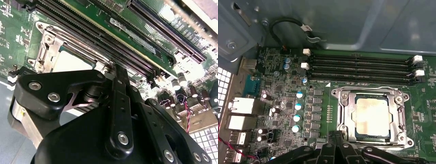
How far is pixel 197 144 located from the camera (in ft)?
0.281

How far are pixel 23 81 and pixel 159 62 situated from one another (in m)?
0.098

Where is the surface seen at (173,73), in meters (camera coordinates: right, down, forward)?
(0.057, -0.006, 0.117)

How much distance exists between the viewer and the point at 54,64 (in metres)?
0.157

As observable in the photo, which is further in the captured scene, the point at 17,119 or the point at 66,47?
the point at 66,47

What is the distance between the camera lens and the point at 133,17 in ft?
0.381

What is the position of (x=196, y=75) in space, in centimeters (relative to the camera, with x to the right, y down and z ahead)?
(9.9, -0.6, 15.1)

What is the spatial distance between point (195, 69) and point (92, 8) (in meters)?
0.123

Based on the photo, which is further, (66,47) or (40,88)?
(66,47)

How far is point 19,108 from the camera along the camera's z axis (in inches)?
2.86

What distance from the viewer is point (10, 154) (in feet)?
0.522

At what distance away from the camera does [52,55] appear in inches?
5.84

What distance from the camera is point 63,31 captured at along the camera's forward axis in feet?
0.433

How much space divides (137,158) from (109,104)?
0.037 meters

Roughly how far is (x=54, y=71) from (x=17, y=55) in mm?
51

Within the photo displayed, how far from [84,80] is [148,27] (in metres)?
0.074

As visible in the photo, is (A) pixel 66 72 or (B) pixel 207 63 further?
(B) pixel 207 63

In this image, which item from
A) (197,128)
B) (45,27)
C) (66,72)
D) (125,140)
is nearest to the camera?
(125,140)

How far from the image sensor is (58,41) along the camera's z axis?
0.136 metres

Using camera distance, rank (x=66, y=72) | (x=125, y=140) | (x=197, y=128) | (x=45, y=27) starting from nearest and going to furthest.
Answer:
(x=125, y=140) < (x=66, y=72) < (x=45, y=27) < (x=197, y=128)

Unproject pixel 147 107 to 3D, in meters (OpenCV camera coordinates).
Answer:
(0.028, 0.019, 0.096)

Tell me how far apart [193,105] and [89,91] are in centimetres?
13.4

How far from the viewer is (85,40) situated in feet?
0.442
